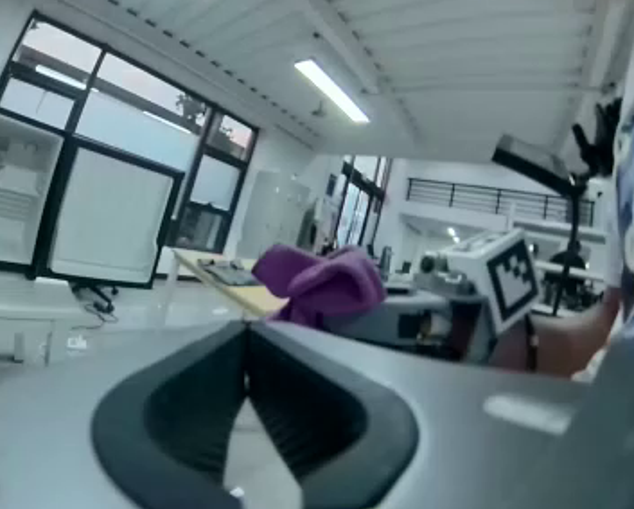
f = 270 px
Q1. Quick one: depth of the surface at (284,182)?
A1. approximately 3.6 meters

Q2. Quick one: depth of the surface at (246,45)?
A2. approximately 2.1 meters

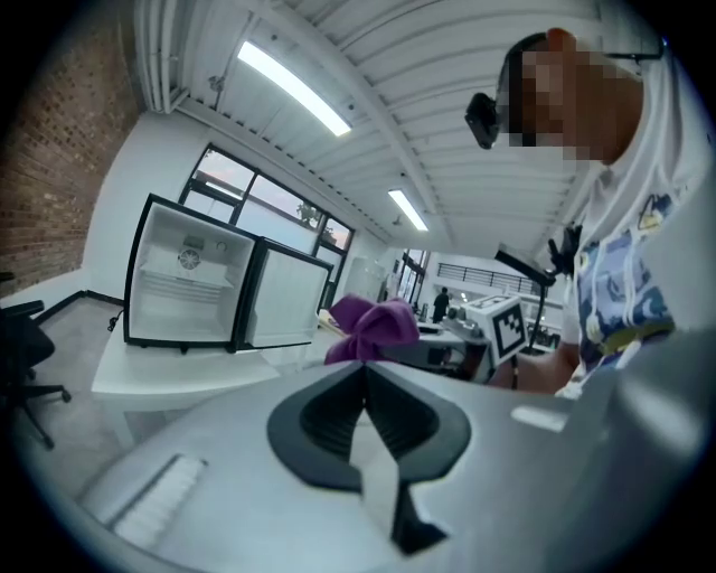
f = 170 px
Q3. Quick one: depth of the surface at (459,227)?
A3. approximately 2.8 meters

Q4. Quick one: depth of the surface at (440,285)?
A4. approximately 4.0 meters

